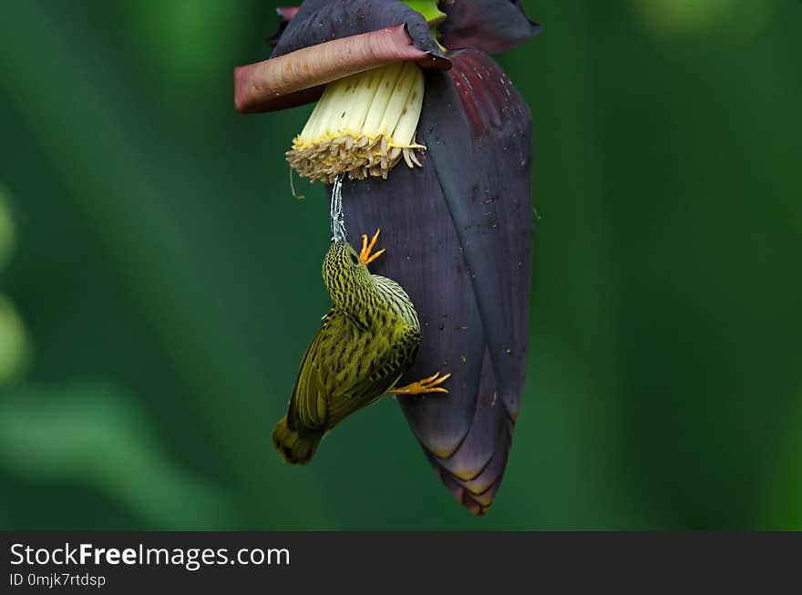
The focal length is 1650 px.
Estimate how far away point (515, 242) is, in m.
0.986
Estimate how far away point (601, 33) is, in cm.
125.9
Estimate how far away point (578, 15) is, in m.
1.244
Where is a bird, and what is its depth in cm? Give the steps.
Position in the image: (351, 345)
Endpoints: (307, 463), (378, 230)
Size in pixels = √((378 - 307)² + (463 - 230)²) = 244 px
Actual size ≈ 14.5 cm
Depth = focal length × actual size / size in pixels = 1650 × 14.5 / 244 = 98.1 cm
